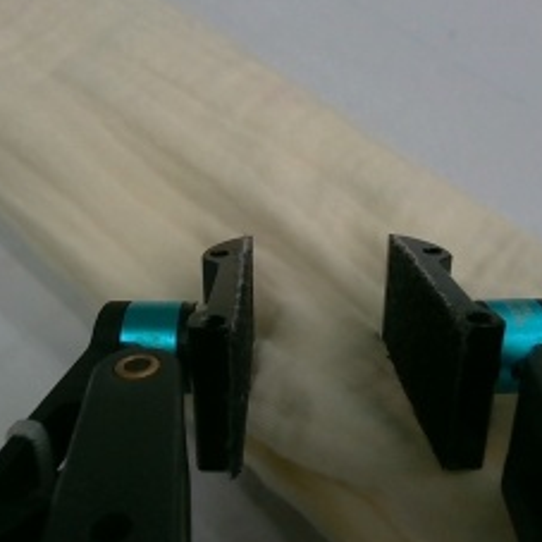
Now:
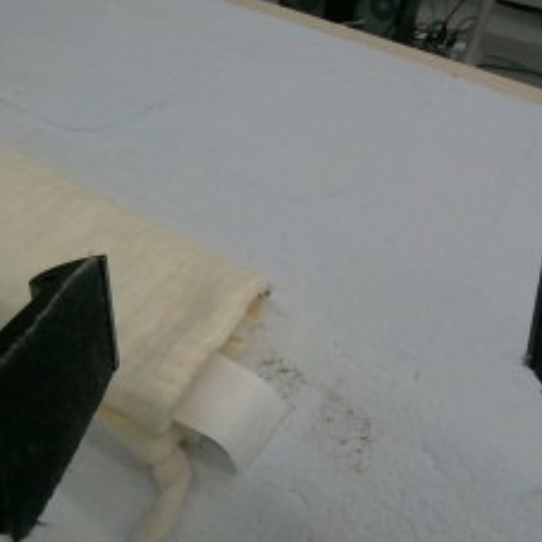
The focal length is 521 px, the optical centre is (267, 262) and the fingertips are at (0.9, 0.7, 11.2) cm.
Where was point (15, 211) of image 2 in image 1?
[187, 123]
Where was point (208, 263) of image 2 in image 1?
[541, 261]
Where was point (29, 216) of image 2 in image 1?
[212, 134]
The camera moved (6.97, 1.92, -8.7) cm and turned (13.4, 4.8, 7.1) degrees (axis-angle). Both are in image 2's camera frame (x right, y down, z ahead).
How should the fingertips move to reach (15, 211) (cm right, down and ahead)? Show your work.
Match in image 1: (187, 123)
Lens distortion: small
Corrected for the turn = (187, 123) rotated by (-13.4, -4.8, -7.1) degrees = (136, 260)
Shift in x = 136 - 15 = 121 px
Pixels from centre = 136 - 267 = -131 px
Depth = (focal length × move right - pixels from centre × move ahead) / shift = (521 × 6.97 - (-131) × (-8.7)) / 121 = (3631.37 - 1139.7) / 121 = 2491.67 / 121 = 20.6 cm
Right of the camera = (x - centre x) × depth / focal length = (15 - 267) × 20.6 / 521 = -10.0 cm
Down from the camera = (y - centre y) × depth / focal length = (211 - 262) × 20.6 / 521 = -2.0 cm
From the fingertips = (right, down, depth) - fingertips = (-10.0, -2.0, 20.6) - (0.9, 0.7, 11.2) = (-10.9, -2.7, 9.4) cm
Would closing now pinch that exact spot? no
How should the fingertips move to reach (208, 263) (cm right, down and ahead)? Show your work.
Match in image 1: (541, 261)
Lens distortion: small
Corrected for the turn = (541, 261) rotated by (-13.4, -4.8, -7.1) degrees = (497, 351)
Shift in x = 497 - 208 = 289 px
Pixels from centre = 497 - 267 = 230 px
Depth = (focal length × move right - pixels from centre × move ahead) / shift = (521 × 6.97 - 230 × (-8.7)) / 289 = (3631.37 - (-2001)) / 289 = 5632.37 / 289 = 19.5 cm
Right of the camera = (x - centre x) × depth / focal length = (208 - 267) × 19.5 / 521 = -2.2 cm
Down from the camera = (y - centre y) × depth / focal length = (263 - 262) × 19.5 / 521 = 0.0 cm
From the fingertips = (right, down, depth) - fingertips = (-2.2, 0.0, 19.5) - (0.9, 0.7, 11.2) = (-3.1, -0.7, 8.3) cm
Would closing now pinch that exact spot? no
